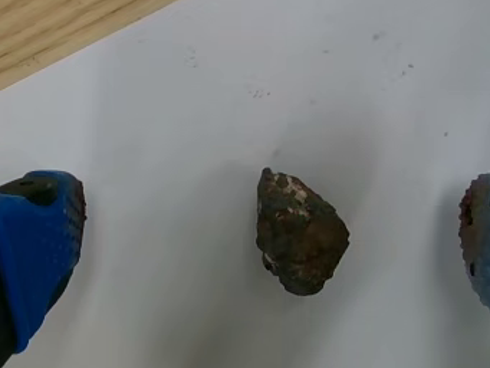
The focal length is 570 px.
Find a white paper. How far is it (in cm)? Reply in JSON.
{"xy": [364, 53], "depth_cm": 11.8}
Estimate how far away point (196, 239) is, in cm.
13.1
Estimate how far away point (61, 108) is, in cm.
12.1
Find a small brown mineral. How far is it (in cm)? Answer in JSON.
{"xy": [303, 229], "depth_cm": 11.1}
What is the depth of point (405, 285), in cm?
13.4
